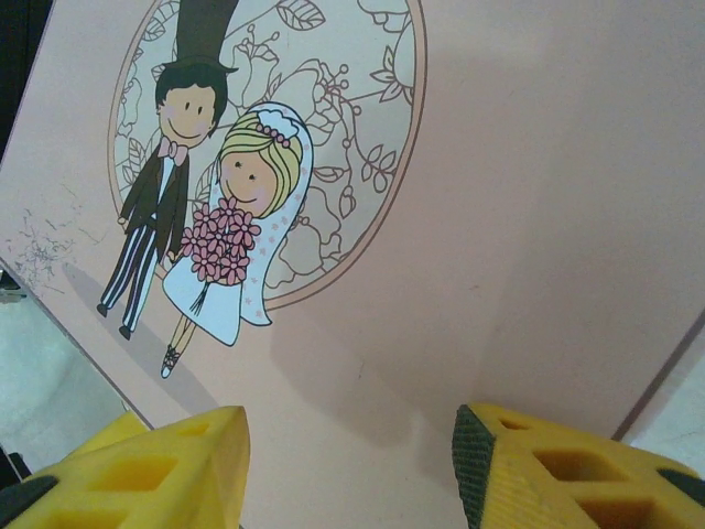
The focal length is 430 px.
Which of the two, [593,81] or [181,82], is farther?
[181,82]

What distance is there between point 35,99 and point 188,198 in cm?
10.2

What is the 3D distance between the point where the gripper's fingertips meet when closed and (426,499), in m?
0.03

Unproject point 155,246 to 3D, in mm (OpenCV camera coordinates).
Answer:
(-64, -7, 144)

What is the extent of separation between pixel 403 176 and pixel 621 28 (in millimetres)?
51

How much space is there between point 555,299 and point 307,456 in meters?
0.07

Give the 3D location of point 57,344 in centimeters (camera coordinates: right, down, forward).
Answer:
(-21.0, 5.7, 31.1)

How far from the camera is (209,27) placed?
134 mm

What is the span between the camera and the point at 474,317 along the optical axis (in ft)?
0.31

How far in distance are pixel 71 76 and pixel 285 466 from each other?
0.545 ft

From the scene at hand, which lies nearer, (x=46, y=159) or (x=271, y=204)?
(x=271, y=204)

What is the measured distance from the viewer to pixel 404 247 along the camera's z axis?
102 millimetres

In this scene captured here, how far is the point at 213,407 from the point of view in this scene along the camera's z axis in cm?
13.0

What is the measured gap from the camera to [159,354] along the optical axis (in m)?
0.14

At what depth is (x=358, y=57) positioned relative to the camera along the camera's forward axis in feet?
0.36

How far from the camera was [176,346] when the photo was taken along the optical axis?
5.44 inches

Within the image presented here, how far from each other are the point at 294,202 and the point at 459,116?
4.8 cm

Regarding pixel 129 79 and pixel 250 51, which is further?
pixel 129 79

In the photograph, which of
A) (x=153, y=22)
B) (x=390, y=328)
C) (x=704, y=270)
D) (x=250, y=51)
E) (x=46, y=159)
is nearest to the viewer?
(x=704, y=270)

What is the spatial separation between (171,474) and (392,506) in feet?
0.20

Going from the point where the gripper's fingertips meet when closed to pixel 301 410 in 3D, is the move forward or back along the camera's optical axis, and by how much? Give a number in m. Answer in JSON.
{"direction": "forward", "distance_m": 0.023}

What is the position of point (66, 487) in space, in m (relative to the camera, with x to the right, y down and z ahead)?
(-0.041, 0.032, 0.062)

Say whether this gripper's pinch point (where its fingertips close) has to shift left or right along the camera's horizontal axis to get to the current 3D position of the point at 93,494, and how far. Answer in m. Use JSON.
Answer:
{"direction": "left", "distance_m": 0.038}

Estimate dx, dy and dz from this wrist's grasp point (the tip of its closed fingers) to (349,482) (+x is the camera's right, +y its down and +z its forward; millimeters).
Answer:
(-1, 20, 16)

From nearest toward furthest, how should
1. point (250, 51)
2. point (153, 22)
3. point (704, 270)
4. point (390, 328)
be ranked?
1. point (704, 270)
2. point (390, 328)
3. point (250, 51)
4. point (153, 22)

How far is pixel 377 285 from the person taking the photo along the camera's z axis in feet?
0.35

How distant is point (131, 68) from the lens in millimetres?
152
